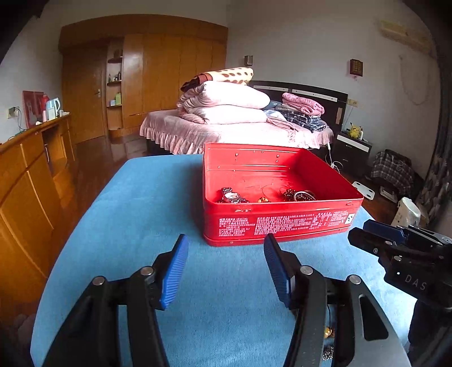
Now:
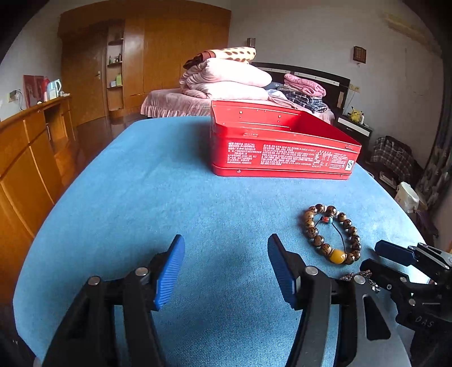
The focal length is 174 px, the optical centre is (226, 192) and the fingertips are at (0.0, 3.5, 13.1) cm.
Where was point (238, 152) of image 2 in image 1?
[229, 226]
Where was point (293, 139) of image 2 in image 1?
[290, 209]
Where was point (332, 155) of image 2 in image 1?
[332, 215]
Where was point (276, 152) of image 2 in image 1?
[271, 222]
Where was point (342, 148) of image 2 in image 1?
[342, 206]
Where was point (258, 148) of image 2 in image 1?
[251, 221]
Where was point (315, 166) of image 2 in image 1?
[312, 228]
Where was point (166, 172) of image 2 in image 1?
[158, 240]
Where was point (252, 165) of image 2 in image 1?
[245, 236]
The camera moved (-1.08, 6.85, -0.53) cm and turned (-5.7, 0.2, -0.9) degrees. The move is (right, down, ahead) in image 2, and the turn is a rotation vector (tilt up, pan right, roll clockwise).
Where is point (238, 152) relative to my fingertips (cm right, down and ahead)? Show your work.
In image 1: (229, 226)
Lens distortion: small
With the camera's turn undone = (229, 226) rotated by (5.7, -0.2, 0.9) degrees = (228, 208)
Disparity in y = 208 - 152 = 56 px
Pixels from centre = 208 - 192 = 16 px
Depth = (focal length * move down - pixels from centre * move ahead) / disparity = (174 * 6.85 - 16 * (-0.53)) / 56 = (1191.9 - (-8.48)) / 56 = 1200.38 / 56 = 21.4 cm
Right of the camera: about 1.5 cm
Down from the camera: about -5.1 cm
From the fingertips = (right, down, depth) - fingertips = (1.5, -5.1, 21.4) - (0.0, 3.5, 13.1) = (1.5, -8.6, 8.3) cm
Between the fingers? no
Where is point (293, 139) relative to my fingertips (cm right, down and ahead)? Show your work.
In image 1: (290, 209)
Lens distortion: too large to triangulate
Estimated depth: about 20.2 cm
Right of the camera: about 8.6 cm
Down from the camera: about -6.7 cm
From the fingertips = (right, down, depth) - fingertips = (8.6, -6.7, 20.2) - (0.0, 3.5, 13.1) = (8.6, -10.2, 7.1) cm
Between the fingers? no
